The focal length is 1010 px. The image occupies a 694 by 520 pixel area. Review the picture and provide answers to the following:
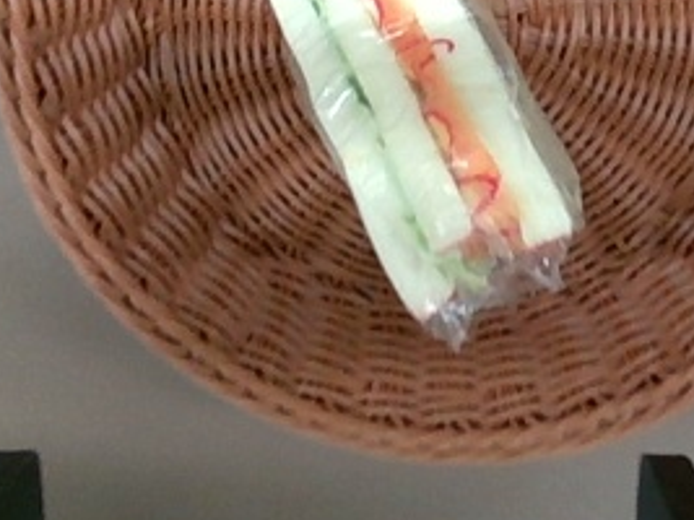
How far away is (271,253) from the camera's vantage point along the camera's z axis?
37.6cm

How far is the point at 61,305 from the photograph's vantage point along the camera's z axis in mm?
407

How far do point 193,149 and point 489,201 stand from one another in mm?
151

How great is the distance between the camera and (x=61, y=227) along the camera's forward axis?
13.16 inches

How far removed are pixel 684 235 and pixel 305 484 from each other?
7.29 inches

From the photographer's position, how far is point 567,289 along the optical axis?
1.221 ft

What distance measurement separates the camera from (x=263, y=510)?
1.425 feet

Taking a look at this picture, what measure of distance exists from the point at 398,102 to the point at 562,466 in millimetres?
210

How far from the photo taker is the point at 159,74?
0.355 m

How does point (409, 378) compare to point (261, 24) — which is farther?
point (409, 378)

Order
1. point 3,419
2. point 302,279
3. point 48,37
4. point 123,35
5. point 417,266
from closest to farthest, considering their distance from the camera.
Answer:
point 417,266, point 48,37, point 123,35, point 302,279, point 3,419

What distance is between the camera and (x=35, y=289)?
405 millimetres

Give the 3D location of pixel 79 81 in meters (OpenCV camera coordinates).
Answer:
(-0.087, -0.058, 0.331)

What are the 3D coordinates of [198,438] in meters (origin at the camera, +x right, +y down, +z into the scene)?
(-0.059, 0.071, 0.424)

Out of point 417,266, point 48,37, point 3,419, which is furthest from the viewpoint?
point 3,419

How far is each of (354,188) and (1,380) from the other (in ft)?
0.727

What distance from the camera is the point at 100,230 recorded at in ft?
1.103

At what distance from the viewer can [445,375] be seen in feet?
1.189

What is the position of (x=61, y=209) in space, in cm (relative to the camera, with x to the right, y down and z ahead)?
(-9.1, -1.7, 33.0)

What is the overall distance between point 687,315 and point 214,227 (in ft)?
0.554

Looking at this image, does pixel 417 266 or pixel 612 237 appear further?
pixel 612 237

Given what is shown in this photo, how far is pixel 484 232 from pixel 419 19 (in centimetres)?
6.4

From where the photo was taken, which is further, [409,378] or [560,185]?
[409,378]
